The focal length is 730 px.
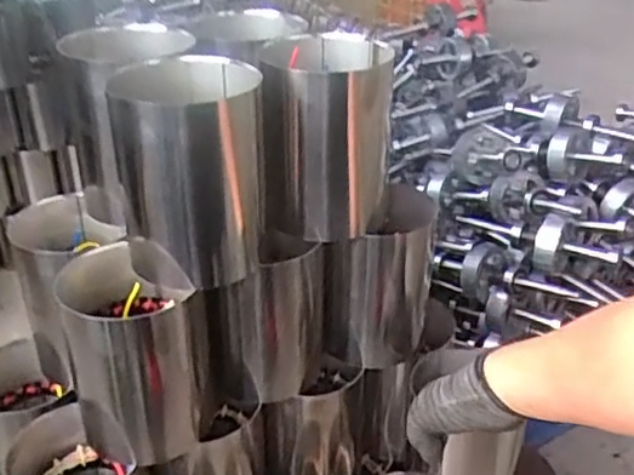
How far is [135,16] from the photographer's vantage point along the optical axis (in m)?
1.59

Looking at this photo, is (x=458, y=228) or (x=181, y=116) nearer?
(x=181, y=116)

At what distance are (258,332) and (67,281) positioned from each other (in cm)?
18.2

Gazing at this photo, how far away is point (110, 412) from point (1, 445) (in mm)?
170

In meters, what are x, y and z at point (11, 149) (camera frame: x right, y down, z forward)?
(-0.580, -0.167, 1.406)

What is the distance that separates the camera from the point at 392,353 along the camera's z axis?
2.573ft

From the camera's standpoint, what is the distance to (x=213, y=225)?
0.62 meters

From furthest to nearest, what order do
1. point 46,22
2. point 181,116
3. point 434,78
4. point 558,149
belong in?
point 46,22
point 434,78
point 558,149
point 181,116

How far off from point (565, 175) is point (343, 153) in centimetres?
49.5

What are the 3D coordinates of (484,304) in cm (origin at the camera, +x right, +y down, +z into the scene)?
(22.1, 8.9, 96.0)

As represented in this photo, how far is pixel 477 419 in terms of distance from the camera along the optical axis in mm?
654

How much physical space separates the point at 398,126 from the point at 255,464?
817mm

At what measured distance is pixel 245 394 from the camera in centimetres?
73.2

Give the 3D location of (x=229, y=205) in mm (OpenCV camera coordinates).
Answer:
(-73, -27, 618)

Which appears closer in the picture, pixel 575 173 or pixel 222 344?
pixel 222 344

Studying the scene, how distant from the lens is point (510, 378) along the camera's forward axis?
58.3 centimetres

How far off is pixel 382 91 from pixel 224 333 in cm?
26.3

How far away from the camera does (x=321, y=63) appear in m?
0.72

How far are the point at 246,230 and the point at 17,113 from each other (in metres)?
0.93

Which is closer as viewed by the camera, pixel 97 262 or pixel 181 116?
pixel 181 116

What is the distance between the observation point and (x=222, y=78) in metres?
0.63

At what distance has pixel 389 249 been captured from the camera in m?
0.72

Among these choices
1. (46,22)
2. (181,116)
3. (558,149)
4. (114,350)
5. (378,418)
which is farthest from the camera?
(46,22)
